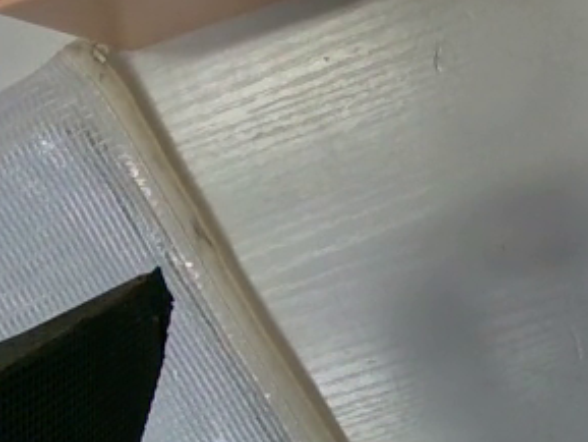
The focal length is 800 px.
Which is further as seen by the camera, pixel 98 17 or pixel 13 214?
pixel 13 214

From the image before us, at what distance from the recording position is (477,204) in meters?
0.27

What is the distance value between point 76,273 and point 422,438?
0.436 ft

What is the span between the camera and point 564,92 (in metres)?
0.26

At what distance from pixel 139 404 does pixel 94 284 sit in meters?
0.15

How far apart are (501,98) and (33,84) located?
159 millimetres

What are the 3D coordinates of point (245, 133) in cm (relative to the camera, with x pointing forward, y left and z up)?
(27.9, 1.6, 3.0)

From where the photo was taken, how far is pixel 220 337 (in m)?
0.28

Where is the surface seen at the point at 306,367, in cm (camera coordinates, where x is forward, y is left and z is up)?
(28.3, -0.5, -5.1)

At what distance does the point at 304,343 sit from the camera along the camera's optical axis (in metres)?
0.28

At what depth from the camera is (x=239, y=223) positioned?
0.927ft

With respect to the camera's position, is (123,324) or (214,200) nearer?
(123,324)

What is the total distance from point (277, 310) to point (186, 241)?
0.04 metres

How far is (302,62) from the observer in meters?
0.27

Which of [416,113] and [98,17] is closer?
[98,17]

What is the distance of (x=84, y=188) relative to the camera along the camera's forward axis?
28.5 cm

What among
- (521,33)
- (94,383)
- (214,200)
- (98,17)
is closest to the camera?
(94,383)

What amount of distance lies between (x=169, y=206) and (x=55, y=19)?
78 mm

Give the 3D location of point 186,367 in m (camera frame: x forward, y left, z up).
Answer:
(0.286, 0.036, -0.050)

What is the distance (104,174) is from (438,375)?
0.13 meters

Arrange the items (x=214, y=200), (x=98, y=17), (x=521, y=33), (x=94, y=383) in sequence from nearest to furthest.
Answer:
(x=94, y=383), (x=98, y=17), (x=521, y=33), (x=214, y=200)

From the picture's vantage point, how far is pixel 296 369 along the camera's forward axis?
0.932ft

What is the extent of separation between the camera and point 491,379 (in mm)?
273
